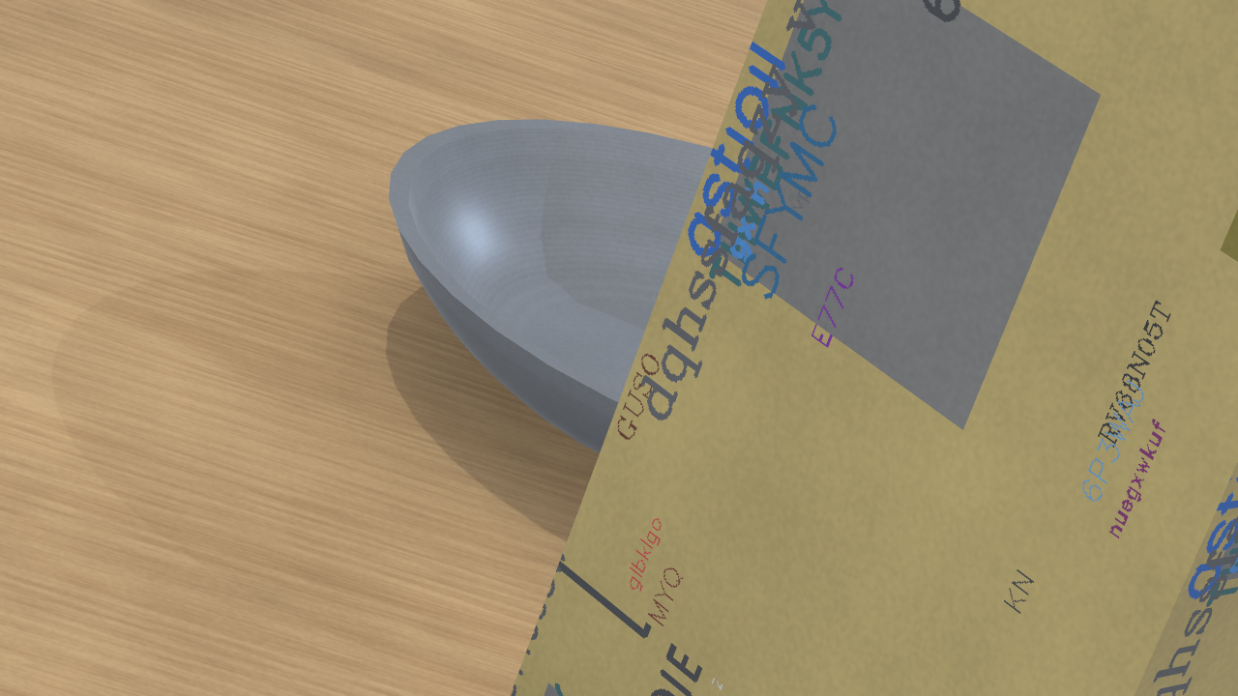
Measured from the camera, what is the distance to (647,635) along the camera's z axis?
42.2cm

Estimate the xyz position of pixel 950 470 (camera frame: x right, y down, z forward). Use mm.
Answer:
(33, 12, 392)

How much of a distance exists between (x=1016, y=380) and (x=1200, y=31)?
0.132 feet

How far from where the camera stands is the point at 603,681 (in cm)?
42.7

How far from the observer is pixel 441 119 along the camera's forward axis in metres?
0.660

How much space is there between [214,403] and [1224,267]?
20.2 centimetres

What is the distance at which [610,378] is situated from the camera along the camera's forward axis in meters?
0.577

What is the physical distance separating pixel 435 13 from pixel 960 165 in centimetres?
32.8

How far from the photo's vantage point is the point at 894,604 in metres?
0.398

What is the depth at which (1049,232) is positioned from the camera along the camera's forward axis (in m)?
0.382

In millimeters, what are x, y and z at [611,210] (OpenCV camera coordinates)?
(-1, -21, 615)

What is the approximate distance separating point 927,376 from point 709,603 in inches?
1.54

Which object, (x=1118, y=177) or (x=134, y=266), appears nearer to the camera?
(x=1118, y=177)

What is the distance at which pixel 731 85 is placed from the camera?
72.5 centimetres

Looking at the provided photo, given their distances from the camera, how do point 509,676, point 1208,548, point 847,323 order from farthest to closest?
point 509,676
point 847,323
point 1208,548

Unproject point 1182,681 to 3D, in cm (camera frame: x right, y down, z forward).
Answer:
(5.5, 3.2, 38.3)

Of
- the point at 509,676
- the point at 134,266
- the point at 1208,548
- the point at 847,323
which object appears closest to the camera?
the point at 1208,548

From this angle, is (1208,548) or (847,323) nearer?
(1208,548)

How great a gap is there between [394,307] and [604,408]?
0.065 m

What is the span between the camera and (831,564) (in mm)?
404

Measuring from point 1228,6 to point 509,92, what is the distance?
0.326 m

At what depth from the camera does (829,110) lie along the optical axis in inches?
15.75

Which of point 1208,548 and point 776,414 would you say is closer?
point 1208,548
